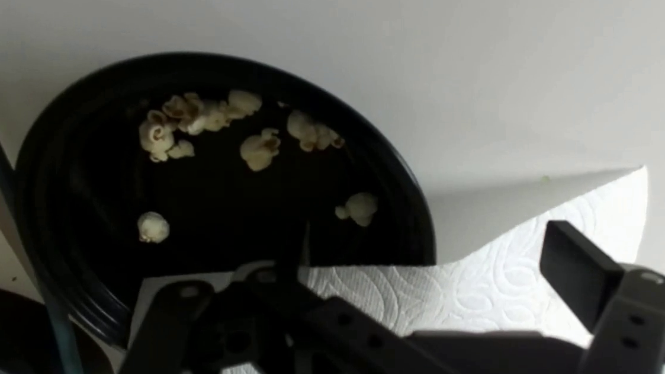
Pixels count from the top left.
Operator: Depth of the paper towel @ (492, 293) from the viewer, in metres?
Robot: Depth: 0.202 m.
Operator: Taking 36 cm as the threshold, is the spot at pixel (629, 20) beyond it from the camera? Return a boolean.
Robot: False
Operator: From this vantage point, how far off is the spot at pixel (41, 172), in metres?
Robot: Depth: 0.176 m.
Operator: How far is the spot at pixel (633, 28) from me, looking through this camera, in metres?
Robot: About 0.173 m.
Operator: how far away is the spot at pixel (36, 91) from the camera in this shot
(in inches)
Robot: Looks like 8.2 in.
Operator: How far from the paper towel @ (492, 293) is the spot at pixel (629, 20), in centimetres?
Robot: They're about 12.8 cm apart.
